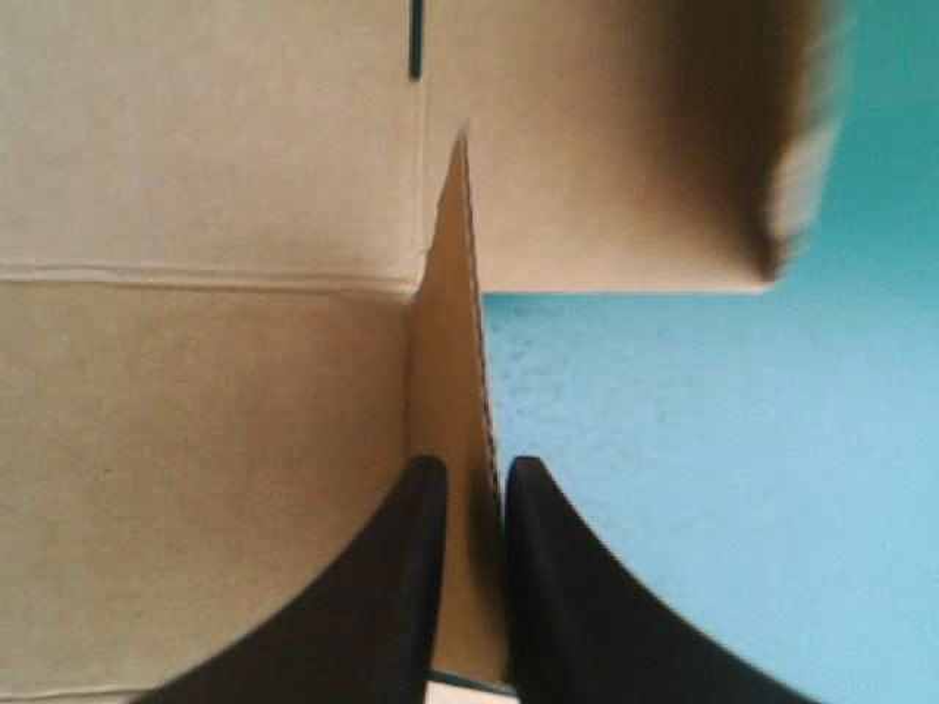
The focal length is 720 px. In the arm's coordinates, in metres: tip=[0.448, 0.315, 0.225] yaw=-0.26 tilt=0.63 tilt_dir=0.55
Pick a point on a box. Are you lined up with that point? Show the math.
Box: at (206, 409)
Going straight down, the gripper lands at: (294, 441)
Error right in the picture ≈ -0.027 m
Error up in the picture ≈ 0.011 m
Picture right, in the arm's axes = (cos(yaw), sin(yaw)) = (cos(-0.26), sin(-0.26)) = (0.966, -0.257)
Picture up, in the arm's axes = (-sin(yaw), cos(yaw)) = (0.257, 0.966)
Move = error right * picture right + error up * picture up = -0.027 * (0.966, -0.257) + 0.011 * (0.257, 0.966) = (-0.023, 0.018) m
Goal = tip + move = (0.448, 0.315) + (-0.023, 0.018) = (0.425, 0.333) m
Distance to move = sqrt((-0.023)^2 + 0.018^2) = 0.029 m
Lined up (within 0.02 m)? 0.029 >= 0.02, so no
